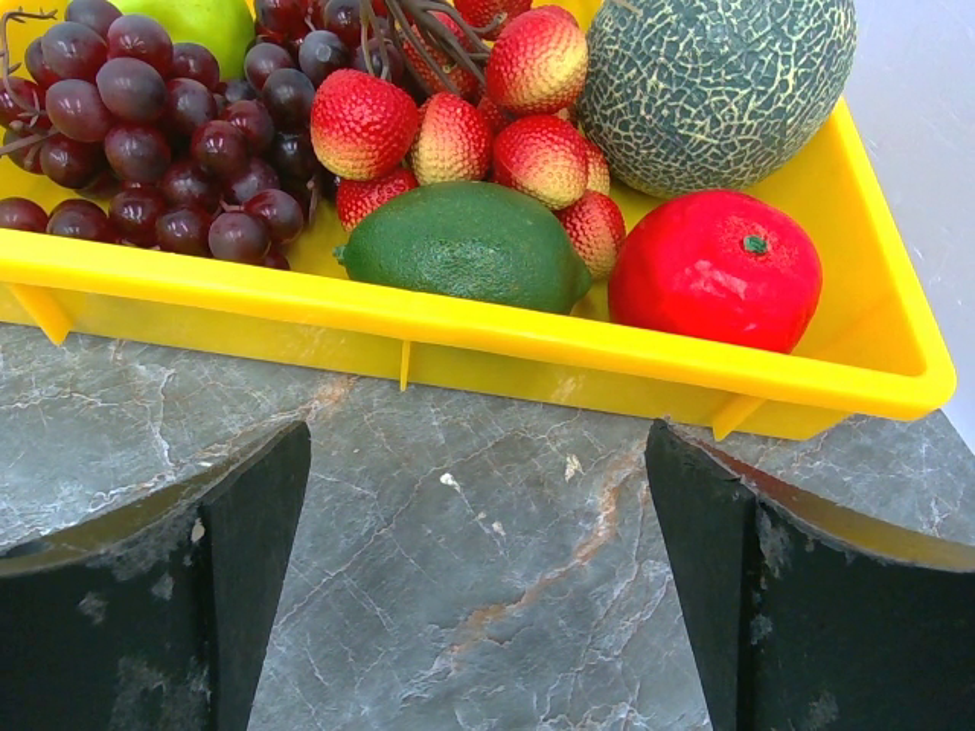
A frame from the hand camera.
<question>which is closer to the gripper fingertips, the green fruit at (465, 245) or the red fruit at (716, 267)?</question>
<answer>The green fruit</answer>
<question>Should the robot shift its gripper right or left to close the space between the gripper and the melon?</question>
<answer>Right</answer>
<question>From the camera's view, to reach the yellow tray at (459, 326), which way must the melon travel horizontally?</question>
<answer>Left</answer>
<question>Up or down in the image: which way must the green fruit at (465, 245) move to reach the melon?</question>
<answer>Up</answer>
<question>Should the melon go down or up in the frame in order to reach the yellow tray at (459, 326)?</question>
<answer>Down</answer>
